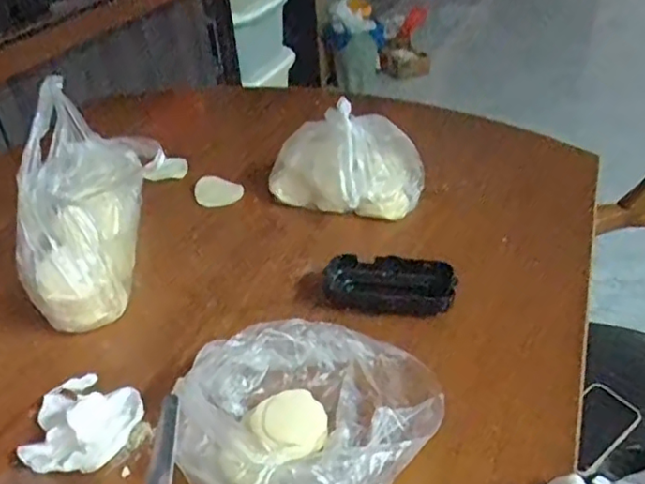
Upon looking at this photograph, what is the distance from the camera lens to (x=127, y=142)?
0.633 metres

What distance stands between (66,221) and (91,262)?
38mm

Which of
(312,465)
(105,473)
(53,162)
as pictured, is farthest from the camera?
(53,162)

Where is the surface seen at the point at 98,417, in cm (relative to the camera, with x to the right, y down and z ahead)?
(-15.5, 12.2, 42.1)

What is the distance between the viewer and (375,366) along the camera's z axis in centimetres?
46.1

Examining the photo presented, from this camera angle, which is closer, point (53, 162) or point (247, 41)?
point (53, 162)

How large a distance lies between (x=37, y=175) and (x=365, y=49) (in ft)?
7.778

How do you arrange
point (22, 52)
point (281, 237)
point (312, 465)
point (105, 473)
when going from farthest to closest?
point (22, 52) → point (281, 237) → point (105, 473) → point (312, 465)

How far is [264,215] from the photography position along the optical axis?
0.651 m

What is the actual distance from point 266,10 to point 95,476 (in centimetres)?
172.6

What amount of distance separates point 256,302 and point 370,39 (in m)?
2.374

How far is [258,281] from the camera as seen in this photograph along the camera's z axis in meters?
0.553

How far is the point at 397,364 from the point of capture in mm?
462

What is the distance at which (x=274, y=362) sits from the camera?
0.457m

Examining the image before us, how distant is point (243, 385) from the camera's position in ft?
1.475

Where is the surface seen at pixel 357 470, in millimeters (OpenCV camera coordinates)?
(21, 134, 358)

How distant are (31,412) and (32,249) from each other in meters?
0.127

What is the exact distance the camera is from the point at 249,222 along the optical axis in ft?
2.104

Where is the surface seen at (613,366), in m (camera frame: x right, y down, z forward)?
(0.470, 0.201, 0.984)

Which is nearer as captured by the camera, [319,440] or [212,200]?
[319,440]

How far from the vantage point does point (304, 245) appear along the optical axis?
600 mm

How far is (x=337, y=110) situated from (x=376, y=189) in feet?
0.299

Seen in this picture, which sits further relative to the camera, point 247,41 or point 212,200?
point 247,41
